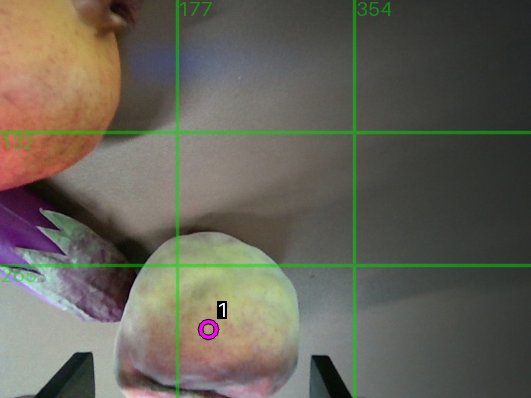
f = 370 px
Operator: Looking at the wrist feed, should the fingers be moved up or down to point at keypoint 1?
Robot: Up
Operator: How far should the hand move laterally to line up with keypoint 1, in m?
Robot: Right 0.004 m
